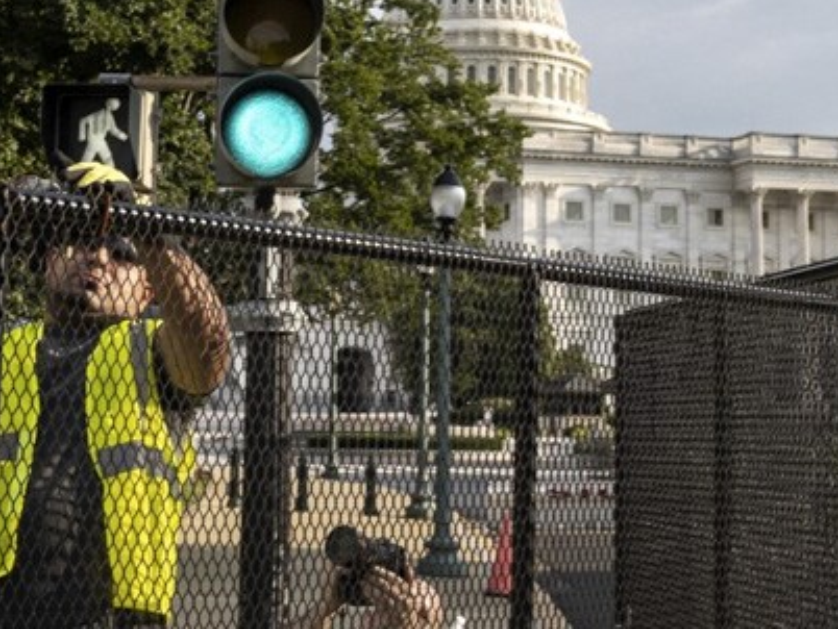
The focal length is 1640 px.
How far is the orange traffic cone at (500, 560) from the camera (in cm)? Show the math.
Edges: (510, 513), (493, 597)
Actual span ≈ 29.6 cm
Apparent span = √((510 − 493)² + (597 − 513)²) = 86 px
Depth = focal length × actual span ÷ apparent span = 1640 × 29.6 ÷ 86 = 564.5 cm
